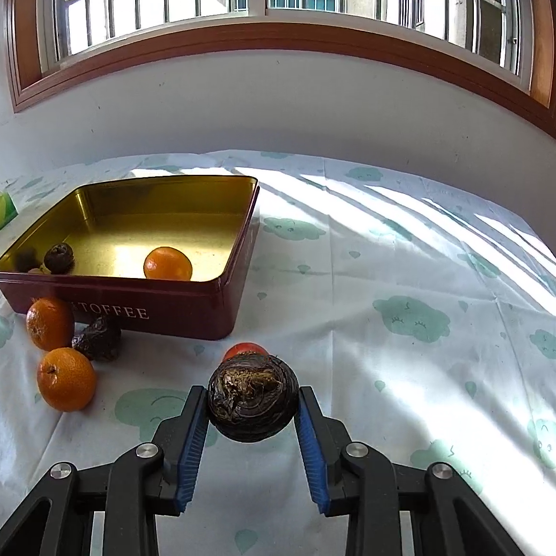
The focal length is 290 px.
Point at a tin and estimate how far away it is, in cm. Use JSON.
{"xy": [176, 311], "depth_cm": 18.5}
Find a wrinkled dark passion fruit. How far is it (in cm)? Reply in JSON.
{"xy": [251, 397], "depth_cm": 10.6}
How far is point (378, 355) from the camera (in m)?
0.190
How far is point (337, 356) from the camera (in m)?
0.190
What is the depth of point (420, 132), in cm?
45.6
